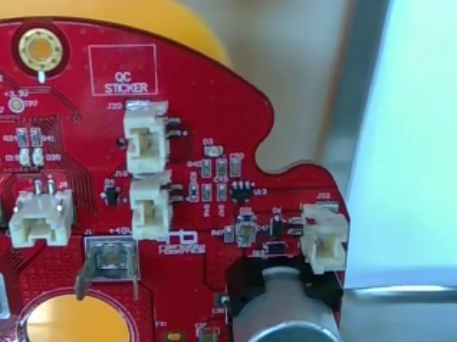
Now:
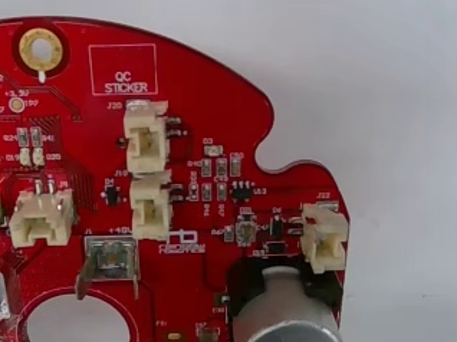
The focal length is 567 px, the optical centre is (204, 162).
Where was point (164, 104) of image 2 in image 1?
moved
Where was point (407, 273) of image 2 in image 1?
out of view
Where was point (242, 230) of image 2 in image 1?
moved
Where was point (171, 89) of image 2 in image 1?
moved
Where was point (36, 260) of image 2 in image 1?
moved
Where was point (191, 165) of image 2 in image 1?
moved
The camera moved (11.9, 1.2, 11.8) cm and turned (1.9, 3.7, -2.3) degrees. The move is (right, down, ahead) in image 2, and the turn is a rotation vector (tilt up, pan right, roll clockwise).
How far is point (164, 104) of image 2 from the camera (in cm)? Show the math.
Same point in image 1: it moved, so can't triangulate
Estimated depth ≈ 10.5 cm
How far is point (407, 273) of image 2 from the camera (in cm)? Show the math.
Same point in image 1: out of view, so can't triangulate
Estimated depth ≈ 14.5 cm
